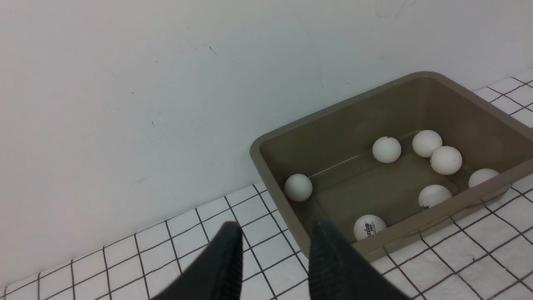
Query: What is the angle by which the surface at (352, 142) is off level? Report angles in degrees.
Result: 85
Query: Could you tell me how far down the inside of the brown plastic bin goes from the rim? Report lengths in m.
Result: 0.092
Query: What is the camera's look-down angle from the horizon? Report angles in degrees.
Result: 41
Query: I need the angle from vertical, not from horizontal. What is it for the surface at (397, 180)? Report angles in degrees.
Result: 89
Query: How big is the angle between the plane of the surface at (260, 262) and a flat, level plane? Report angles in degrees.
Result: 0
